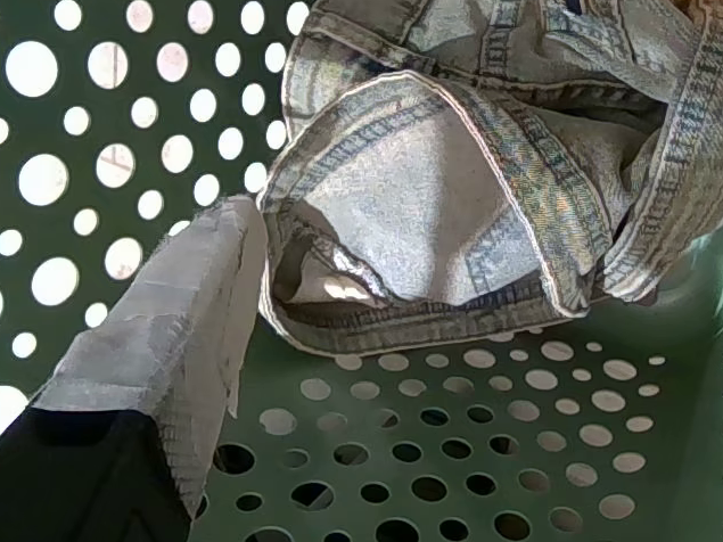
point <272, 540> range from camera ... 0.30 metres
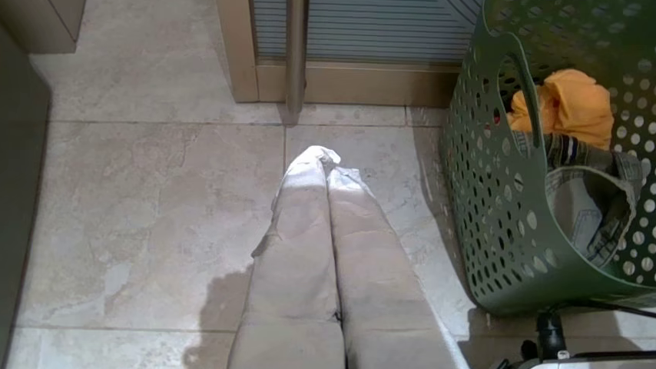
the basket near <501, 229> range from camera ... 0.59 metres
